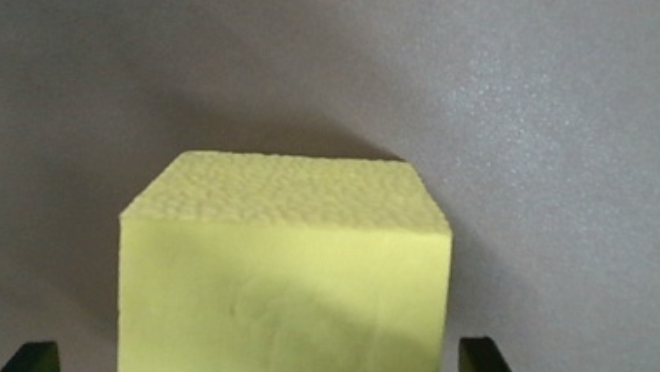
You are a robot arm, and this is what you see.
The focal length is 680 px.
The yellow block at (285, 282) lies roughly 2.2 in from the fingertips.
